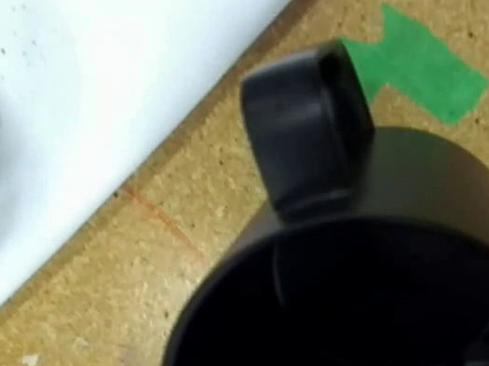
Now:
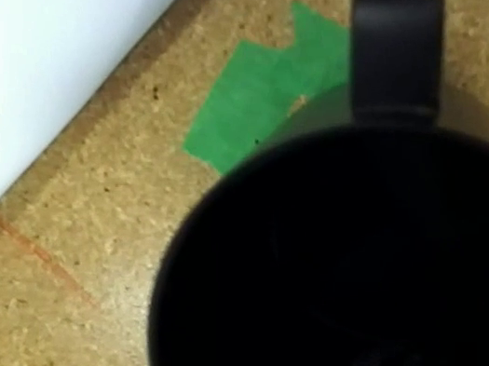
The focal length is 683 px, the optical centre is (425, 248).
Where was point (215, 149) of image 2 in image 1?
hidden
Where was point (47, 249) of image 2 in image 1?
[168, 214]
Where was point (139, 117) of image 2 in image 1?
hidden
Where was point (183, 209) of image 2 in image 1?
hidden
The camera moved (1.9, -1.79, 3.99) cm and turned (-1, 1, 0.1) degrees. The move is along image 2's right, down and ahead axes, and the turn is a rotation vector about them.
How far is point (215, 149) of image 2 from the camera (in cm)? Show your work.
In image 1: hidden, so can't triangulate
Depth ≈ 21.0 cm
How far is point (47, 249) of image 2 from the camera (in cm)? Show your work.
In image 1: (168, 214)
Lens distortion: small
With the camera's turn undone = (168, 214) rotated by (1, -1, -0.1) degrees = (154, 202)
Disparity in x = 154 − 47 = 107 px
Pixels from centre = 154 − 425 = -271 px
Depth = (focal length × move right − pixels from centre × move ahead) / disparity = (683 × 1.9 − (-271) × 3.99) / 107 = (1297.7 − (-1081.29)) / 107 = 2378.99 / 107 = 22.2 cm
